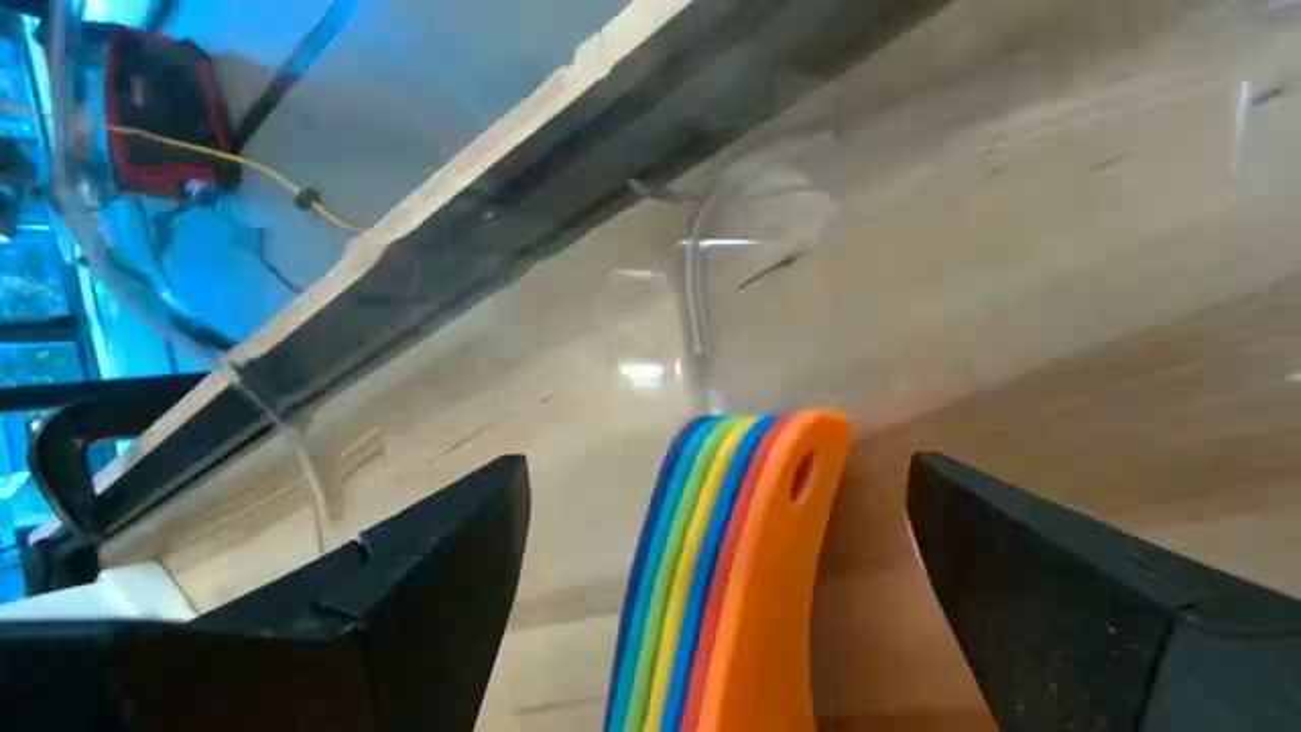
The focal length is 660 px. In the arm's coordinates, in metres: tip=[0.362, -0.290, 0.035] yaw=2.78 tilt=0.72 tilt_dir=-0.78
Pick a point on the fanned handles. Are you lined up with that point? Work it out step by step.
Fanned handles: at (749, 535)
Where the gripper would land if it went straight down: (726, 481)
Gap right in the image ≈ 0.008 m
Gap up in the image ≈ -0.005 m
Image right, in the arm's axes = (cos(yaw), sin(yaw)) = (cos(2.78), sin(2.78)) = (-0.935, 0.354)
Image up, in the arm's axes = (-sin(yaw), cos(yaw)) = (-0.354, -0.935)
Move = gap right × image right + gap up × image up = 0.008 × (-0.935, 0.354) + (-0.005) × (-0.354, -0.935) = (-0.006, 0.008) m
Goal = tip + move = (0.362, -0.290) + (-0.006, 0.008) = (0.356, -0.282) m
Length of the move = √((-0.006)² + 0.008²) = 0.010 m
Lined up (within 0.02 m)? 0.010 < 0.02, so yes
